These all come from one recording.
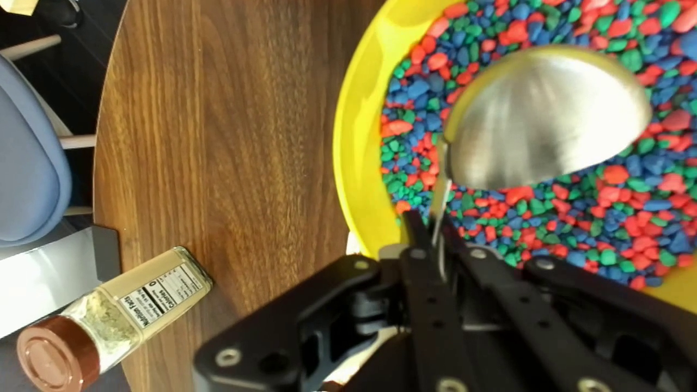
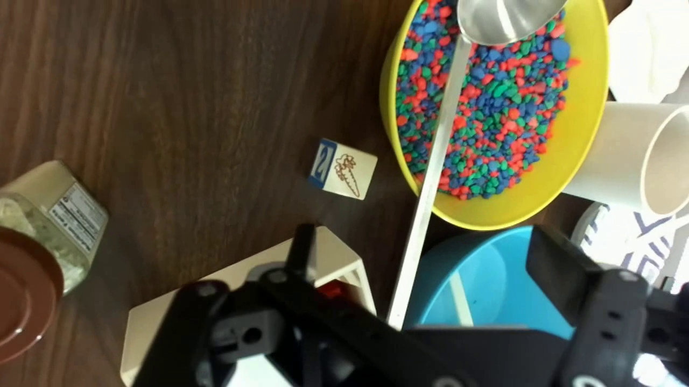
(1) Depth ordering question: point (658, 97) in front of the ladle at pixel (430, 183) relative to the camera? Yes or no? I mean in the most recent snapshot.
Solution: no
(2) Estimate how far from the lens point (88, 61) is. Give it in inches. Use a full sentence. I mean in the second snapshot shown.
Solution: Point (88, 61) appears at a camera distance of 8 inches.
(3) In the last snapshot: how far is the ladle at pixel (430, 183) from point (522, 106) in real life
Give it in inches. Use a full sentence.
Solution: The ladle at pixel (430, 183) lies at a distance from point (522, 106) of about 4 inches.
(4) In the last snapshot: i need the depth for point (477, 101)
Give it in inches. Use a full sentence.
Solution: The distance from the camera to point (477, 101) comes out to 11 inches.
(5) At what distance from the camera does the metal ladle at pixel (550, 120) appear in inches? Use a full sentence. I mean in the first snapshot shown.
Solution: The metal ladle at pixel (550, 120) appears at a camera distance of 5 inches.
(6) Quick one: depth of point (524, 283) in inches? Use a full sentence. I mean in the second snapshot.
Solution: Along the camera's viewing axis, point (524, 283) is 14 inches out.
